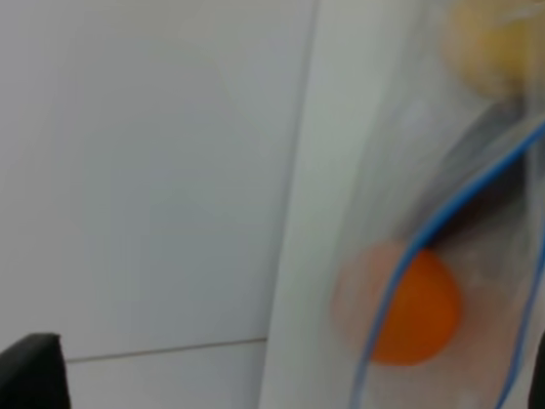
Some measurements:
The segment joining the surface at (244, 36) and the surface at (221, 243) has a length of 15.8 centimeters.
From the surface at (246, 120) to the surface at (103, 209) it is 12.7 centimeters.
In this image, the depth of the surface at (246, 120) is roughly 47.5 centimeters.
The surface at (8, 46) has a depth from the camera of 44.0 centimeters.
The camera is separated from the surface at (244, 36) by 46.5 centimeters.
